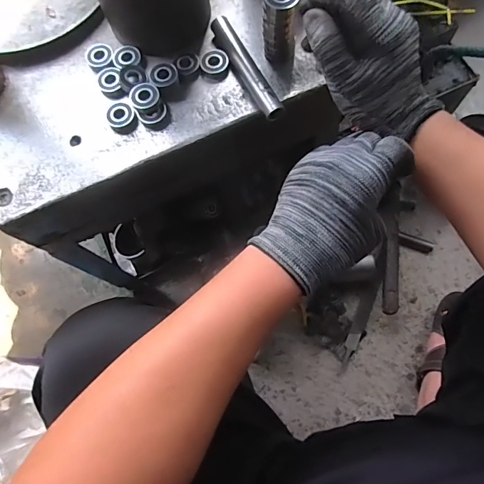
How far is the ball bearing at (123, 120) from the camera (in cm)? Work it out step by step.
Edge pixels: (122, 102), (122, 134)
Actual size ≈ 3.8 cm
Size in the image = 134 − 102 = 32 px
Focal length ≈ 410 px
Distance = focal length × actual size ÷ size in the image = 410 × 3.8 ÷ 32 = 48.7 cm
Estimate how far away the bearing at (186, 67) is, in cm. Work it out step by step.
Edge pixels: (186, 54), (186, 81)
Actual size ≈ 3.4 cm
Size in the image = 81 − 54 = 27 px
Distance = focal length × actual size ÷ size in the image = 410 × 3.4 ÷ 27 = 51.6 cm
